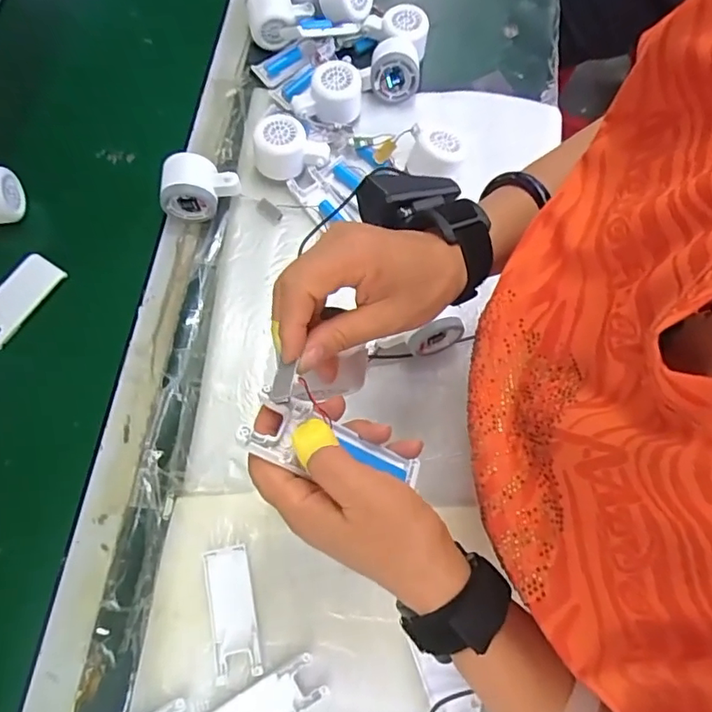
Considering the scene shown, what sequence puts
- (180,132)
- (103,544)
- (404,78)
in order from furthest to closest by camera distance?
(180,132)
(404,78)
(103,544)

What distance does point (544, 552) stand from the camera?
0.805 feet

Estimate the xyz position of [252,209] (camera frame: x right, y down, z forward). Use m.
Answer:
(-0.116, -0.165, 0.599)

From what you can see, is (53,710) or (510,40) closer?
(53,710)

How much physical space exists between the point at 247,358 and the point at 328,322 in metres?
0.28

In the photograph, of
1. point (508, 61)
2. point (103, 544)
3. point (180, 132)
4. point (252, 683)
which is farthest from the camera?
point (180, 132)

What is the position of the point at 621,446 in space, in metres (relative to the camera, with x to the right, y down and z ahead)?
(0.102, 0.035, 0.204)

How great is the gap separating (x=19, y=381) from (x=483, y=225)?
1.635ft

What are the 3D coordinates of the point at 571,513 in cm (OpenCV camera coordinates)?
(9.6, 7.0, 23.6)

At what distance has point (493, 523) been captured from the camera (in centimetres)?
25.9

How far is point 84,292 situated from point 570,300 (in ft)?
1.72

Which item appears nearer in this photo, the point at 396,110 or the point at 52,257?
the point at 52,257

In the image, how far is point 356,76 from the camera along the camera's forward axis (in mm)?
598

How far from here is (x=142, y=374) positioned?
0.55 meters

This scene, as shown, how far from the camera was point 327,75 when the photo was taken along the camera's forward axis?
606mm

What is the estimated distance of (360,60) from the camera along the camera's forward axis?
0.70 metres

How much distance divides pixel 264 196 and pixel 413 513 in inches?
17.60

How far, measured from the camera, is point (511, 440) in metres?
0.28

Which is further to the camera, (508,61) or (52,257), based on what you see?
(508,61)

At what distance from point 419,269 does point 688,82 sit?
14.2 centimetres

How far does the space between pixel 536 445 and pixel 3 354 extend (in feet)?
1.79

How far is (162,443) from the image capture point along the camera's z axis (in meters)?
0.52

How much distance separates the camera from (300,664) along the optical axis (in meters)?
0.45
